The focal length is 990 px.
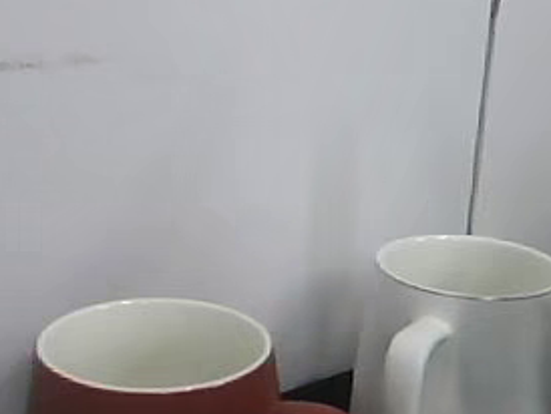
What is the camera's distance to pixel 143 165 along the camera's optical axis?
0.46 m

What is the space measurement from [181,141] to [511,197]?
0.962ft

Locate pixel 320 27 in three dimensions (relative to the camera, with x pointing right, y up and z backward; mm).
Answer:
(24, 93, -522)

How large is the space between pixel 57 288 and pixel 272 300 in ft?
0.45

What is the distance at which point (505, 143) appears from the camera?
2.188 feet

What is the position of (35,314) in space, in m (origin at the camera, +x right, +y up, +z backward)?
(-0.105, -0.047, -0.432)

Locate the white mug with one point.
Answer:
(469, 352)

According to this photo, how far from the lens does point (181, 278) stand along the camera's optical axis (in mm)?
487

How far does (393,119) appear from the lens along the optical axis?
0.58 meters

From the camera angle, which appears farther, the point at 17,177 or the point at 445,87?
the point at 445,87

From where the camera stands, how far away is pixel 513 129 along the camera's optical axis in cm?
66.8

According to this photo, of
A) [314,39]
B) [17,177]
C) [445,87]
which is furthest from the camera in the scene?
[445,87]

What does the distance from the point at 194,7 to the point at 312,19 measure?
81 millimetres

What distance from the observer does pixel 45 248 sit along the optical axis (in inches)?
16.81

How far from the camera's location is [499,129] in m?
0.66

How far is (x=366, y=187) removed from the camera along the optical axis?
22.76 inches

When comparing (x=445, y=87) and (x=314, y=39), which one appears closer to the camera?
(x=314, y=39)

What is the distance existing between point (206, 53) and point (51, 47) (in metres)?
0.08
